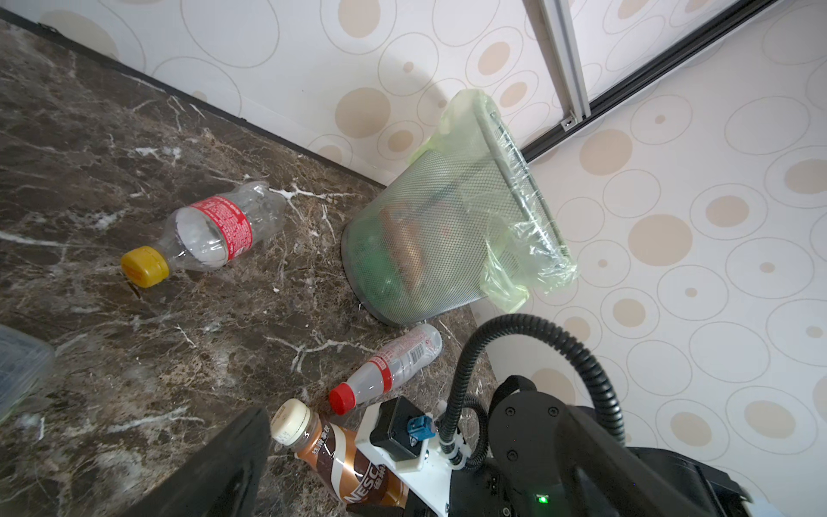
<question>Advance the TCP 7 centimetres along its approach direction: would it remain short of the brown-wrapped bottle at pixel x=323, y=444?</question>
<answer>yep</answer>
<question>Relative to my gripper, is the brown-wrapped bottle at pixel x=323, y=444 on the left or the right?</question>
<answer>left</answer>
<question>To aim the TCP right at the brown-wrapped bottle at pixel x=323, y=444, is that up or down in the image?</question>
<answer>down</answer>
